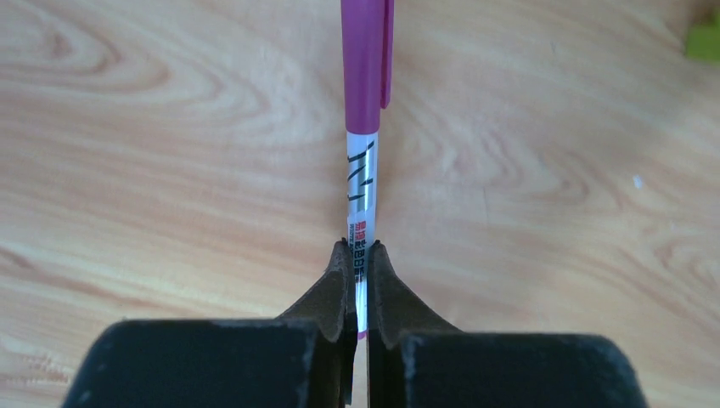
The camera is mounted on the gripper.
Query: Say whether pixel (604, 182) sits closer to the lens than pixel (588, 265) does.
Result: yes
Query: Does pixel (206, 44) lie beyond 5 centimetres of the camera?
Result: yes
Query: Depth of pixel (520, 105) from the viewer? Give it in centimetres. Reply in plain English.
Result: I'd say 13.3 centimetres.
